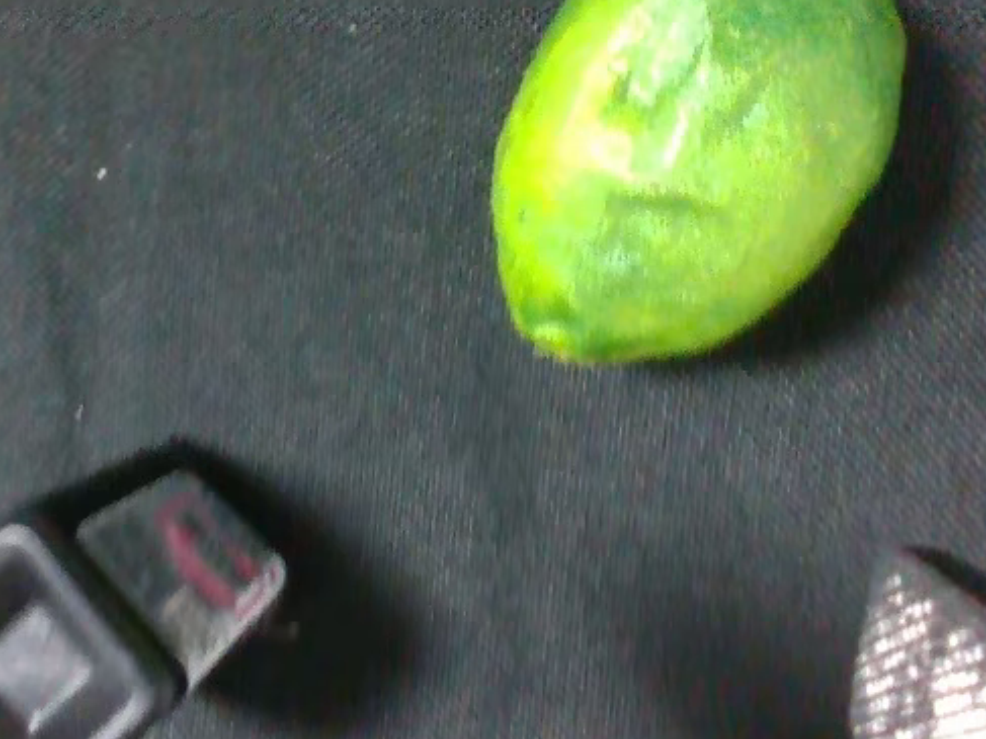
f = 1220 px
For alignment with the lime, the direction of travel is right.
From where the picture was taken, the lime is about 190 millimetres away.
To point straight at the lime, the robot's hand shifts in its camera picture up.
